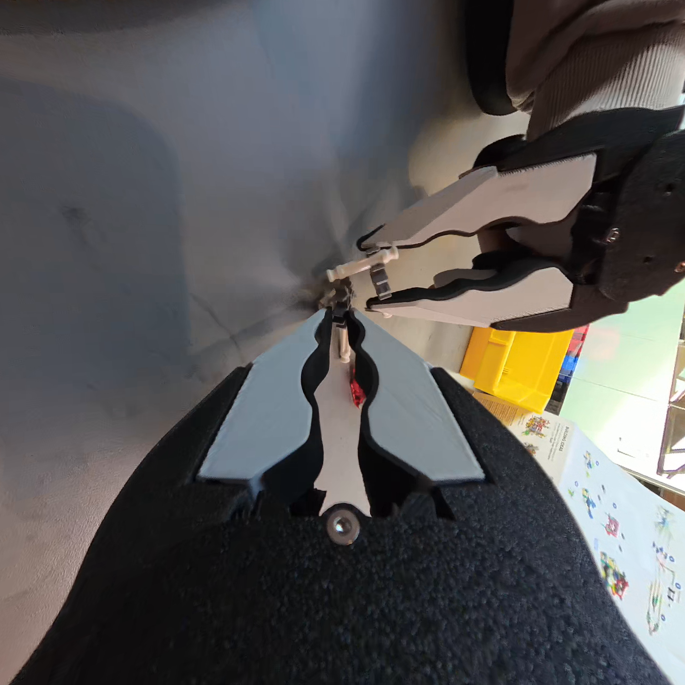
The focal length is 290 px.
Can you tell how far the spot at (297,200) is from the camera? 12.6 cm
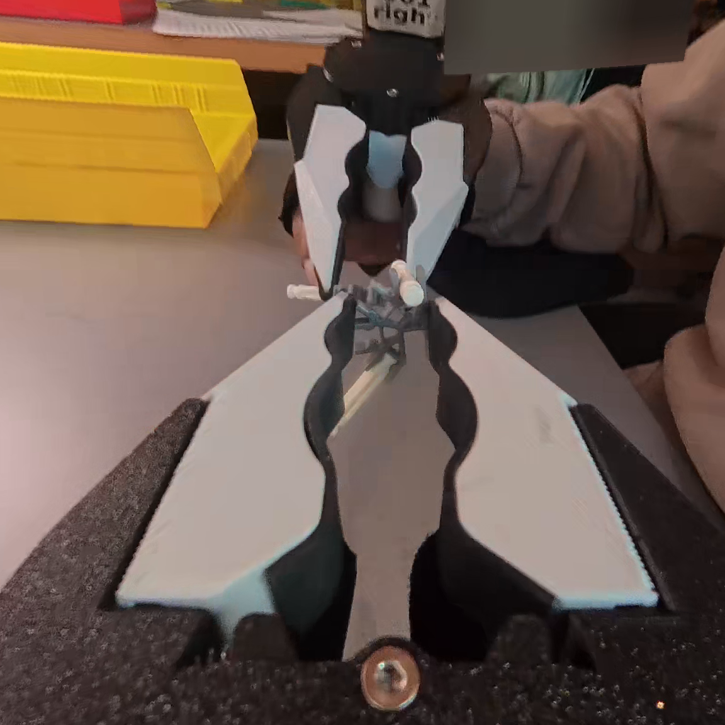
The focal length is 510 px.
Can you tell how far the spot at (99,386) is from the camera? 29.6 cm
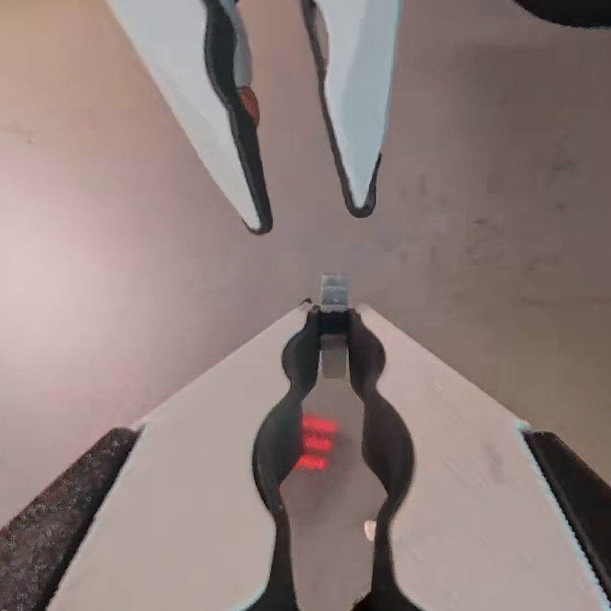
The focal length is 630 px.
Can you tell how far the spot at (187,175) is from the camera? 29.2 cm
